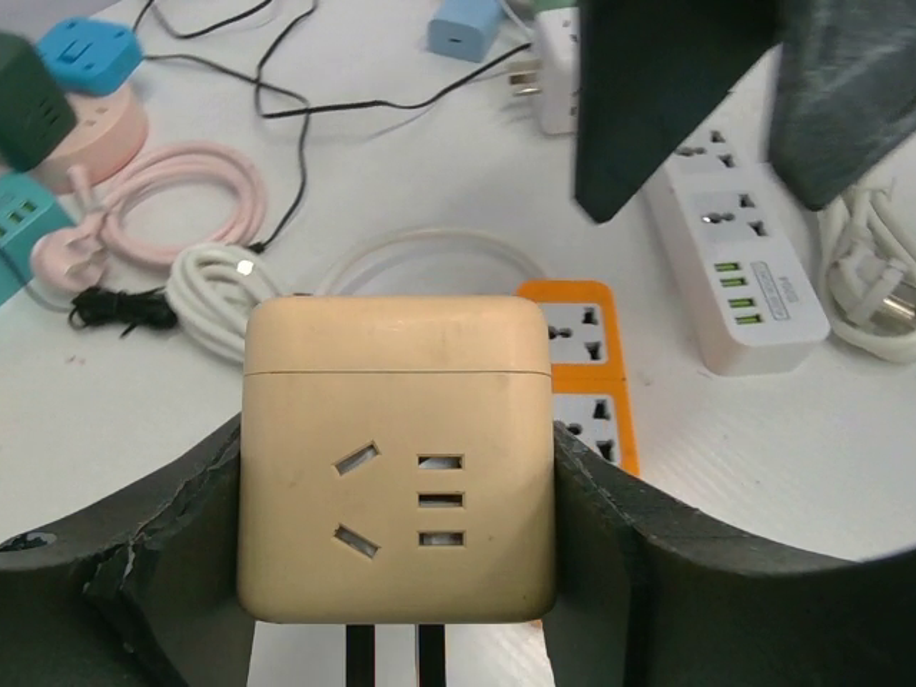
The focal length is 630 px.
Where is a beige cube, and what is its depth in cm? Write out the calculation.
Location: (395, 458)
Edge pixels: (396, 298), (396, 621)
Span in pixels = 621 - 298 = 323 px
Actual span ≈ 6.2 cm
Distance from the camera = focal length · actual span / span in pixels = 630 · 6.2 / 323 = 12.1 cm
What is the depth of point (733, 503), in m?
0.285
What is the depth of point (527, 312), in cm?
12.9
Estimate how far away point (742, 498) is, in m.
0.286
